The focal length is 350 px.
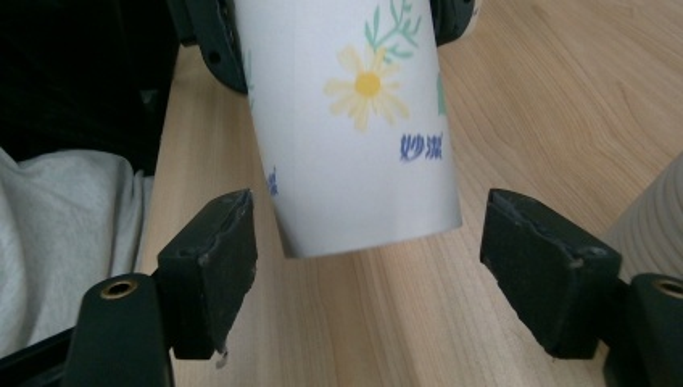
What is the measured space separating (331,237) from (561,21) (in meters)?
0.32

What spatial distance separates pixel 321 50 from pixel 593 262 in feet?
0.27

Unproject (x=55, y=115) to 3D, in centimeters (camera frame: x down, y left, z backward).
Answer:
(-6.3, 23.1, -28.2)

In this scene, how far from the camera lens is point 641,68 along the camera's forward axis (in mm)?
254

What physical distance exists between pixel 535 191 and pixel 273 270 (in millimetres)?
165

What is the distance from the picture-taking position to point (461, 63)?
0.29 metres

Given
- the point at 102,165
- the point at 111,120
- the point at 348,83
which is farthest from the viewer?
the point at 111,120

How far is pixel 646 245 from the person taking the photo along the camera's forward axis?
12.7cm

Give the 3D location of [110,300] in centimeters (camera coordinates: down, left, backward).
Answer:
(1.9, 4.1, -6.2)

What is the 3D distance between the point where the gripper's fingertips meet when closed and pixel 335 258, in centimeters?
10.0

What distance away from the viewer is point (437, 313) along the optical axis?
180 millimetres

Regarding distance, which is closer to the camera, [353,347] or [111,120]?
[353,347]

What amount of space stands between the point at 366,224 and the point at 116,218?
0.23 meters

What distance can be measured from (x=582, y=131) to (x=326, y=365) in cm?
21.7

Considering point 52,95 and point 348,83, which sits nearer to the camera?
point 348,83

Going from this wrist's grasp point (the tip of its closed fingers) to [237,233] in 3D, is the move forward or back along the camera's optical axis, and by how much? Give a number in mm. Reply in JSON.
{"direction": "back", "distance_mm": 30}

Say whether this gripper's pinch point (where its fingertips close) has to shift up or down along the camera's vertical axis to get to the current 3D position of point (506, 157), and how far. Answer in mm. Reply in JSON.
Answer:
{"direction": "up", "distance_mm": 30}

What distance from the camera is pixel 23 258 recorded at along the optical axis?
194 millimetres

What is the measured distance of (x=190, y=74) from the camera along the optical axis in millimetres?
337

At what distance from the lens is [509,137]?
237mm

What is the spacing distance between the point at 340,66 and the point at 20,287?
0.687ft

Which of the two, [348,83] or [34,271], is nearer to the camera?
[348,83]

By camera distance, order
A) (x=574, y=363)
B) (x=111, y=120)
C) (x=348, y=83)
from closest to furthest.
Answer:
(x=348, y=83)
(x=574, y=363)
(x=111, y=120)

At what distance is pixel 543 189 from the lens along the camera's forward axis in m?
0.21

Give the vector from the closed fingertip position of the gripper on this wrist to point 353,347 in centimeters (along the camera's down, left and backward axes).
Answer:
(7.1, 0.2, -6.4)

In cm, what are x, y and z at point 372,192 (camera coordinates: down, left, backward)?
(0.0, -0.9, -10.0)

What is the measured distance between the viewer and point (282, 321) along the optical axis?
0.19 m
